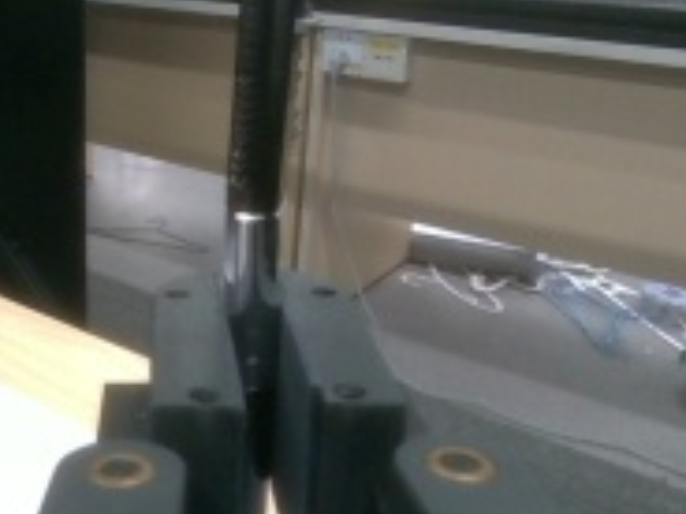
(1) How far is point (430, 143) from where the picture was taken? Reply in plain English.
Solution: The estimated depth of point (430, 143) from the camera is 1.55 m.
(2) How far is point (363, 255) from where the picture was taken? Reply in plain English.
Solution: The estimated depth of point (363, 255) from the camera is 1.93 m.
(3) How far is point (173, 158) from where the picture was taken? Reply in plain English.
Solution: The estimated depth of point (173, 158) from the camera is 1.82 m.
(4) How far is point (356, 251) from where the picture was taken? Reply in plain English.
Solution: The estimated depth of point (356, 251) from the camera is 1.88 m.
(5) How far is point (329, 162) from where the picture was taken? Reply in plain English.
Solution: The estimated depth of point (329, 162) from the camera is 1.65 m.
